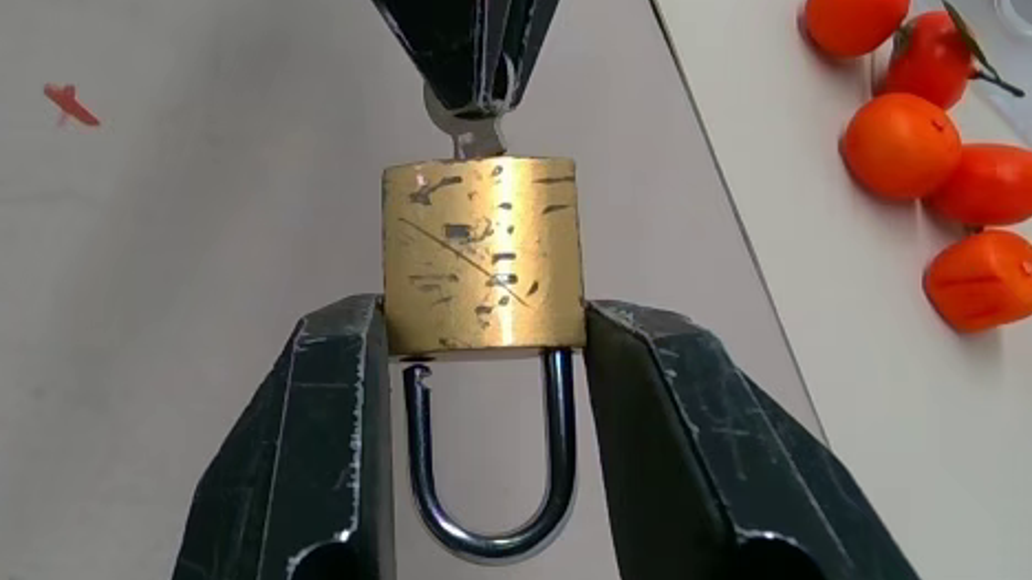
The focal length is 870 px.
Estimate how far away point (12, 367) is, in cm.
19.1
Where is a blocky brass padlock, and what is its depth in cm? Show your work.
Position in the image: (484, 270)
Opposite edges: (384, 260), (577, 250)
Size in pixels = √((577 − 384)² + (260 − 250)²) = 193 px
Physical size ≈ 2.4 cm
Depth = focal length × physical size ÷ size in pixels = 870 × 2.4 ÷ 193 = 10.8 cm
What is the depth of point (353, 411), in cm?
7.3
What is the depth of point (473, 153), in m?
0.112
